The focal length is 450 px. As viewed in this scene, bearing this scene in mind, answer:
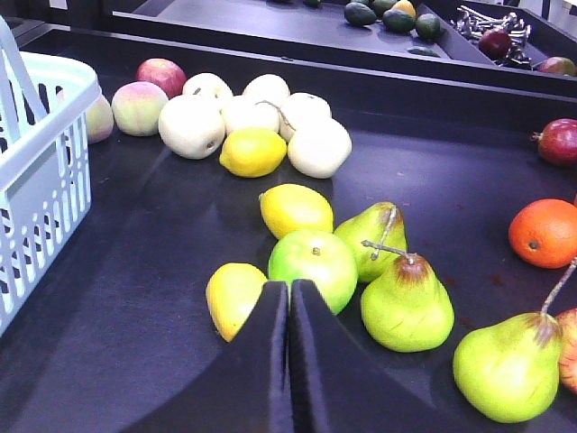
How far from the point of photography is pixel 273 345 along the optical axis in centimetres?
8.4

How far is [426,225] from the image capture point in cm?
55.6

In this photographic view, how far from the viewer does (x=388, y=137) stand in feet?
2.459

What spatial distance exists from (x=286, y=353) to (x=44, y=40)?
2.663 feet

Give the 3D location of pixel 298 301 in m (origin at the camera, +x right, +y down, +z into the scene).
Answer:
(0.003, 0.023, 0.102)

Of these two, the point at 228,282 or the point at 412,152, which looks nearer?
the point at 228,282

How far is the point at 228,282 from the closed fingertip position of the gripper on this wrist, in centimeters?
25.6

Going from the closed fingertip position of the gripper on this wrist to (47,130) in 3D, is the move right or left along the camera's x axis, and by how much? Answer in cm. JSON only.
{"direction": "left", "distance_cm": 17.7}

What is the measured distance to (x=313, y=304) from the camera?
0.330 ft

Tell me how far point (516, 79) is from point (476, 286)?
575 millimetres

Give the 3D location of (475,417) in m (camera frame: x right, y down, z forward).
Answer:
(0.148, 0.169, 0.354)

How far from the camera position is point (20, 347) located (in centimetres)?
35.1

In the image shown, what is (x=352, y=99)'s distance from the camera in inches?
31.81

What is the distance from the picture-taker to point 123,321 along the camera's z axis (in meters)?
0.384

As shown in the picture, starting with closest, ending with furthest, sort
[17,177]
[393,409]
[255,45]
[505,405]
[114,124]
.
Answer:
[393,409] < [17,177] < [505,405] < [114,124] < [255,45]

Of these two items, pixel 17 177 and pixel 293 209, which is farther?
pixel 293 209

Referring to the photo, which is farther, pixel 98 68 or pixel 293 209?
pixel 98 68

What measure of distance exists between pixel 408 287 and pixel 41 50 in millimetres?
696

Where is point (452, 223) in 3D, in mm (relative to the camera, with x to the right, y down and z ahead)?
(210, 26, 569)

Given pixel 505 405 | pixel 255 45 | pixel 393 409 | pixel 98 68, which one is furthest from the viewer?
pixel 255 45

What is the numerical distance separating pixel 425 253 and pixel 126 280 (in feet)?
1.060

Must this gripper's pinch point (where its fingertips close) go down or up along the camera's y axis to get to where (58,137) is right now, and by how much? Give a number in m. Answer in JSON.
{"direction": "up", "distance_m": 0.084}

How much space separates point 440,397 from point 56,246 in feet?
1.184

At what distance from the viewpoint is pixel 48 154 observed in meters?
0.362

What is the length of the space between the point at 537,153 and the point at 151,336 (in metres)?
0.696

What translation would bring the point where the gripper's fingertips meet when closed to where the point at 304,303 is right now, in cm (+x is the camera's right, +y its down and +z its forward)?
(0.4, -0.7, -2.0)

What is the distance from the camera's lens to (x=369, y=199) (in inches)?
23.18
